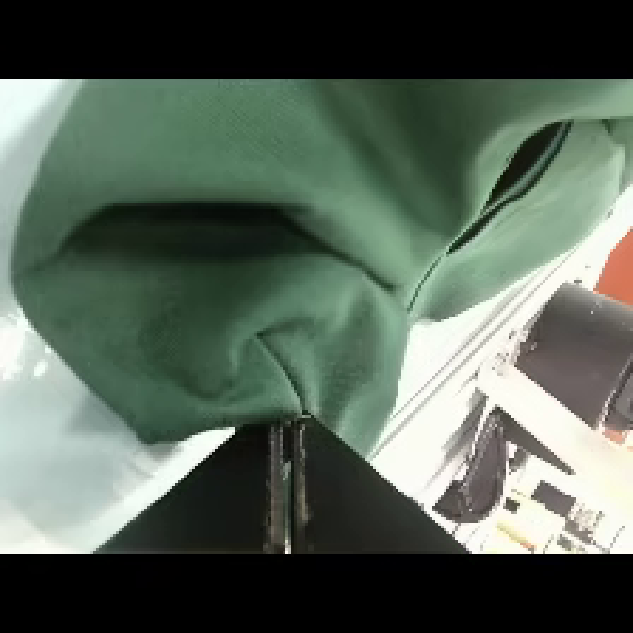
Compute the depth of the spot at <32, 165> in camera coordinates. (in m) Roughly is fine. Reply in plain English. The spot at <32, 165> lies at roughly 0.13 m from the camera.
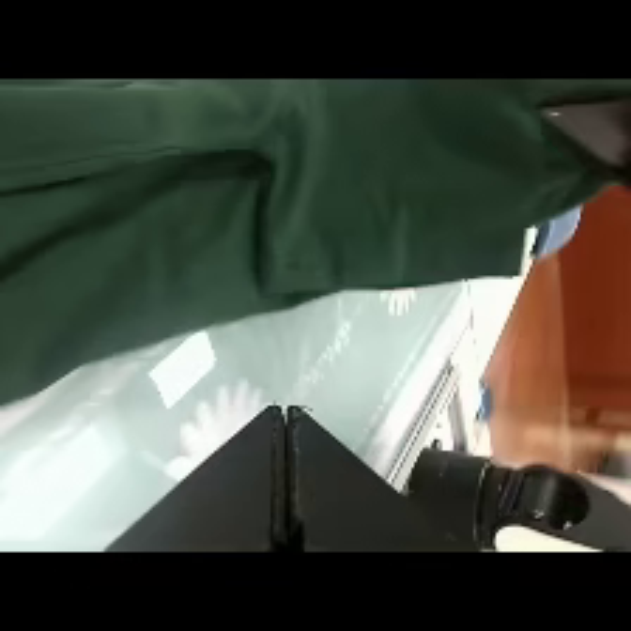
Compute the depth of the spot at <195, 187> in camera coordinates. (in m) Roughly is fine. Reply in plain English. The spot at <195, 187> lies at roughly 0.39 m from the camera.
